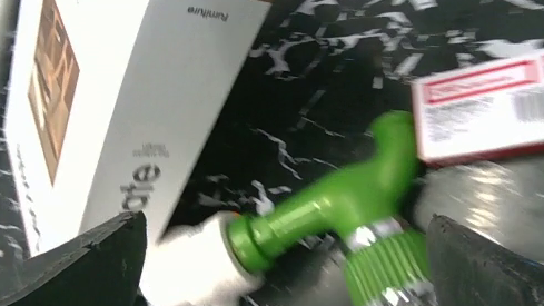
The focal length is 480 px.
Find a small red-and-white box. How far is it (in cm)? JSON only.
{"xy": [511, 99], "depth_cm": 18.8}
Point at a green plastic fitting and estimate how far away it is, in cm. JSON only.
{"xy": [330, 207], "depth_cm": 20.4}
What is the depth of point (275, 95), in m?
0.270
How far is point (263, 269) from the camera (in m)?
0.216
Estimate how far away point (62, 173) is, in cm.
22.4
